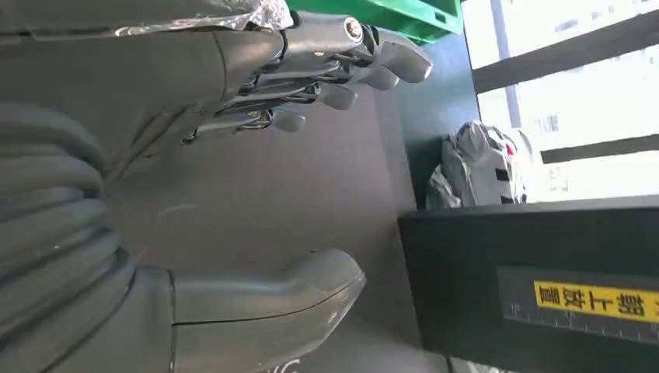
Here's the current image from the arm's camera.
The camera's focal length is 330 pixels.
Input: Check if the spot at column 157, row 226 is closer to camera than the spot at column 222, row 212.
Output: yes
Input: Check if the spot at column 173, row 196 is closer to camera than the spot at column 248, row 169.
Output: yes
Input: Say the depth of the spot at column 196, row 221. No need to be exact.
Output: Estimated at 194 mm.
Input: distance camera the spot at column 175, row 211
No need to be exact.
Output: Roughly 186 mm.
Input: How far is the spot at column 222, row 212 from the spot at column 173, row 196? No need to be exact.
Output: Close to 31 mm.
